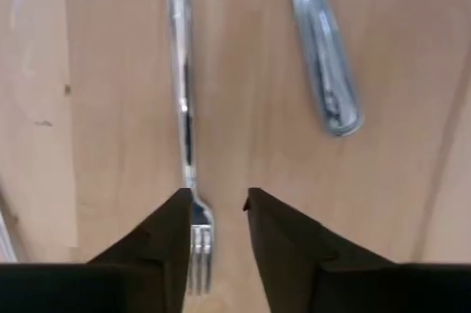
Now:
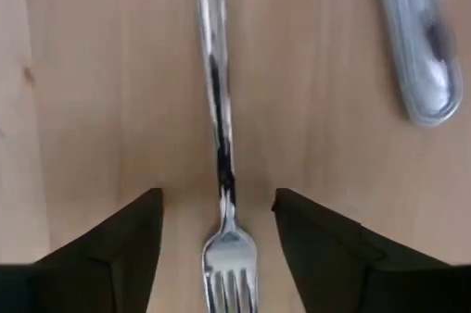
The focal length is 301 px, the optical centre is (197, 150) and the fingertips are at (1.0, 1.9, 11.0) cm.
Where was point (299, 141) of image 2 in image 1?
[245, 141]
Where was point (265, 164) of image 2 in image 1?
[220, 154]
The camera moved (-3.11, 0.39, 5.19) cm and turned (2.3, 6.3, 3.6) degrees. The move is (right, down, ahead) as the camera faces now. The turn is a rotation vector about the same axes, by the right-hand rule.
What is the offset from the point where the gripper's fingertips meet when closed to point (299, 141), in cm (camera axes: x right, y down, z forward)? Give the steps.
Match in image 1: (245, 141)
Lens distortion: small
Corrected for the turn = (245, 141) rotated by (-2.3, -6.3, -3.6) degrees = (211, 151)
Disparity in x = 211 - 299 = -88 px
Pixels from centre = 211 - 197 = 14 px
Depth = (focal length * move right - pixels from centre * move ahead) / disparity = (301 * (-3.11) - 14 * 5.19) / (-88) = (-936.11 - 72.66) / (-88) = -1008.77 / (-88) = 11.5 cm
Right of the camera = (x - centre x) * depth / focal length = (299 - 197) * 11.5 / 301 = 3.9 cm
Down from the camera = (y - centre y) * depth / focal length = (141 - 150) * 11.5 / 301 = -0.3 cm
Offset = (right, down, depth) - fingertips = (3.9, -0.3, 11.5) - (1.0, 1.9, 11.0) = (2.9, -2.2, 0.5) cm
Is that point where the fingertips would close? no
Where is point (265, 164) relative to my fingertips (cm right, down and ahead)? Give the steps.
Match in image 1: (220, 154)
Lens distortion: small
Corrected for the turn = (220, 154) rotated by (-2.3, -6.3, -3.6) degrees = (187, 166)
Disparity in x = 187 - 265 = -78 px
Pixels from centre = 187 - 197 = -10 px
Depth = (focal length * move right - pixels from centre * move ahead) / disparity = (301 * (-3.11) - (-10) * 5.19) / (-78) = (-936.11 - (-51.9)) / (-78) = -884.21 / (-78) = 11.3 cm
Right of the camera = (x - centre x) * depth / focal length = (265 - 197) * 11.3 / 301 = 2.6 cm
Down from the camera = (y - centre y) * depth / focal length = (164 - 150) * 11.3 / 301 = 0.5 cm
Offset = (right, down, depth) - fingertips = (2.6, 0.5, 11.3) - (1.0, 1.9, 11.0) = (1.6, -1.4, 0.3) cm
Is that point where the fingertips would close? maybe
